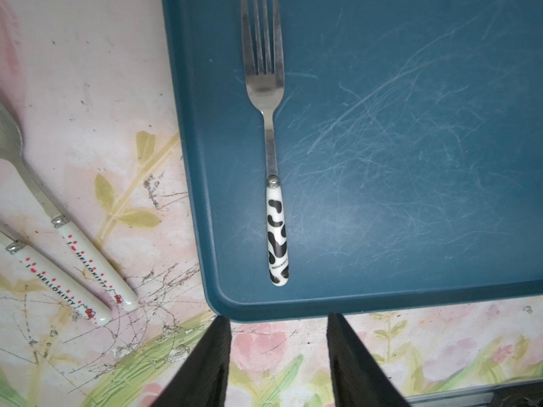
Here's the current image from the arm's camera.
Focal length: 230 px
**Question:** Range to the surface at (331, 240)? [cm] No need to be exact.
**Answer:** 19

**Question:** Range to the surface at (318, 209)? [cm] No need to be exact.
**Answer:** 17

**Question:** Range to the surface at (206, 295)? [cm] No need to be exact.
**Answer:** 19

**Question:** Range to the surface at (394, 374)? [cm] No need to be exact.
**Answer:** 28

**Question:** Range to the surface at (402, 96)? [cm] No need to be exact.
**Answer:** 15

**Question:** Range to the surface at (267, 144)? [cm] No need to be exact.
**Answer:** 15

